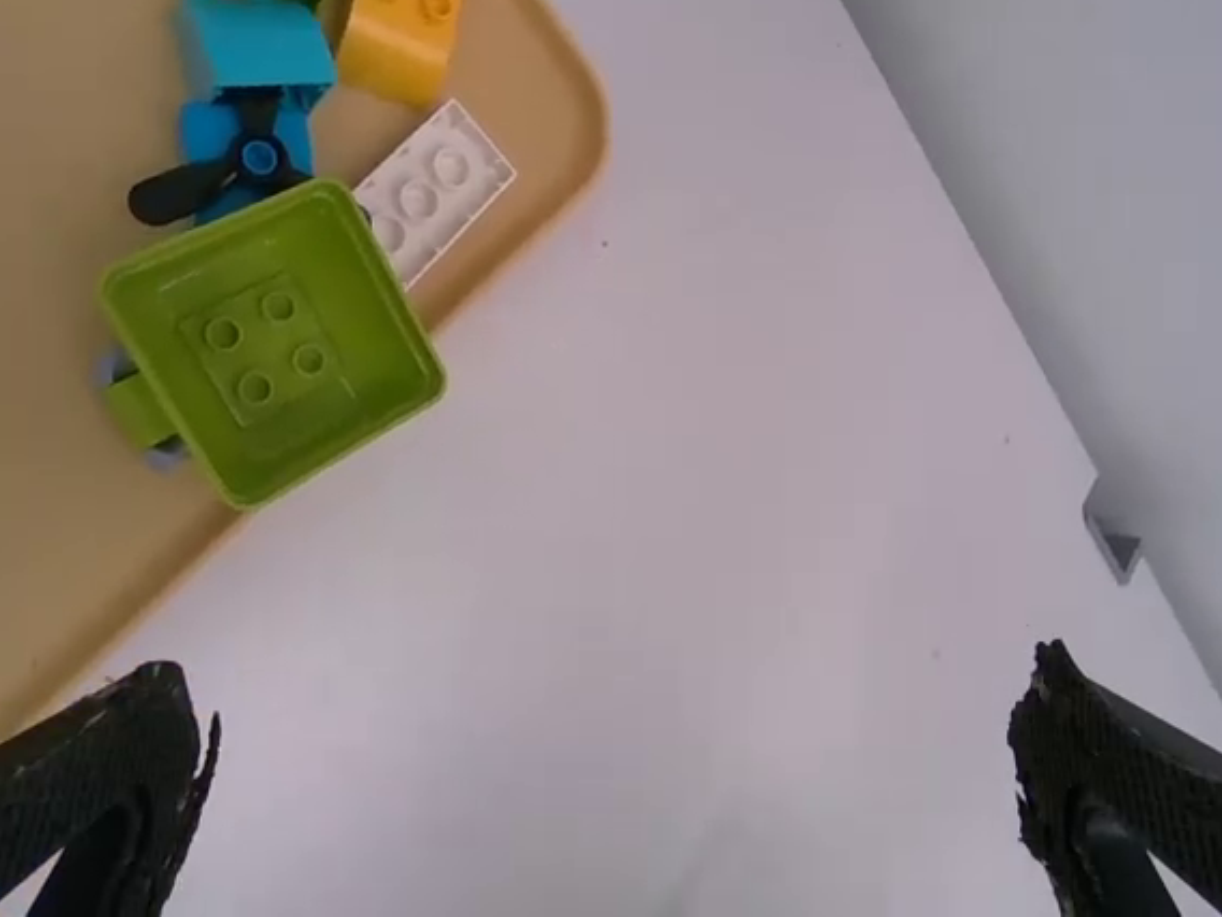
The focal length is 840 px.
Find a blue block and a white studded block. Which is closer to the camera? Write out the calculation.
Blue block: at (257, 39), depth ≈ 22.3 cm
White studded block: at (446, 173), depth ≈ 27.1 cm
Depths: 22.3 < 27.1
Closer: blue block
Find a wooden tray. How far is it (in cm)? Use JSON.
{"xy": [35, 534], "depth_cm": 21.5}
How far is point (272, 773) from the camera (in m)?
0.246
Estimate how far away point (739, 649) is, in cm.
34.2
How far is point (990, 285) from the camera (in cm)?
44.5
